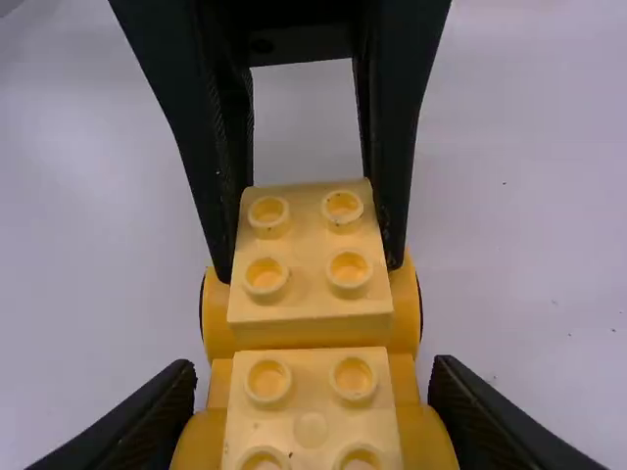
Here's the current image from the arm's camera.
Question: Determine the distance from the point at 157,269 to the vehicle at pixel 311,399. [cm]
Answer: 9 cm

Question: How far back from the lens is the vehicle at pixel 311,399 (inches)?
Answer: 3 in

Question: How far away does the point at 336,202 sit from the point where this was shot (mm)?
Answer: 87 mm

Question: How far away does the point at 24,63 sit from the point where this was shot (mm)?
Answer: 254 mm

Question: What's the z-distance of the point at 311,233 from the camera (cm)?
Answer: 8 cm

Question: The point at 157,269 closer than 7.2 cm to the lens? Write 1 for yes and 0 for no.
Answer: 0

